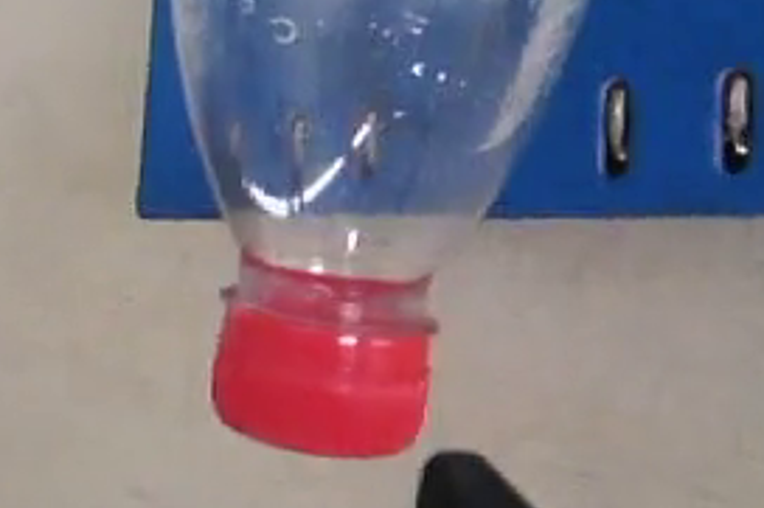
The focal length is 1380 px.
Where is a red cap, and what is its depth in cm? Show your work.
Location: (324, 388)
Edge pixels: (309, 454), (331, 321)
Span in the image = √((331 − 309)² + (454 − 321)²) = 135 px
Actual span ≈ 1.8 cm
Distance = focal length × actual span / span in the image = 1380 × 1.8 / 135 = 18.4 cm
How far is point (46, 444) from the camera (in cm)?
37.1
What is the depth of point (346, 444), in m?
0.182
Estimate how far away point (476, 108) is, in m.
0.184
